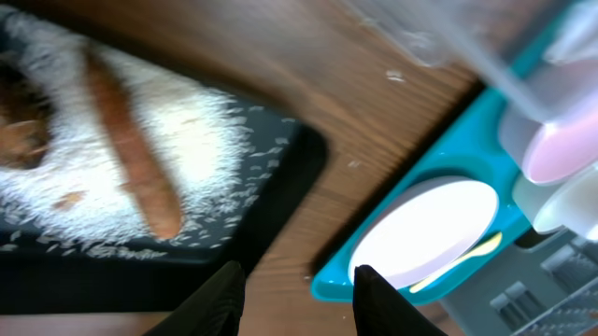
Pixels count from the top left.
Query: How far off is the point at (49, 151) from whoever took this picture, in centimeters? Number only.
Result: 16.7
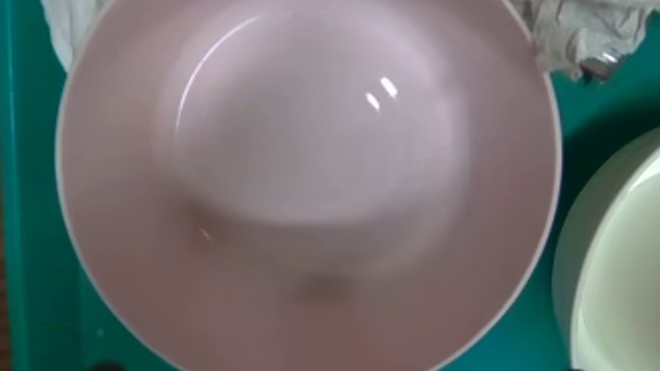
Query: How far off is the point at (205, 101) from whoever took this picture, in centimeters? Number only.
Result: 19.3
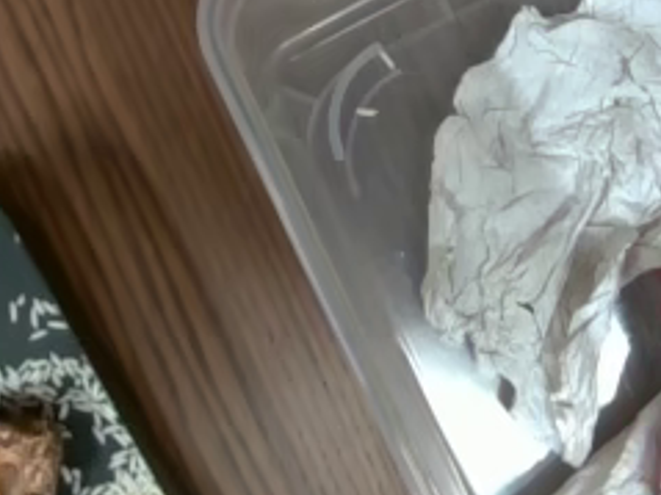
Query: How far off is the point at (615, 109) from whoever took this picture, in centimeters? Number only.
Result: 27.8
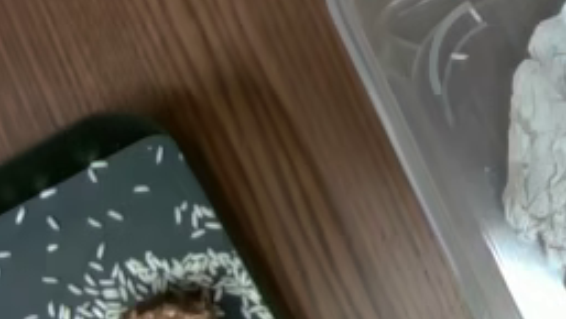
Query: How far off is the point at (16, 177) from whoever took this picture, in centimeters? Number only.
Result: 31.4
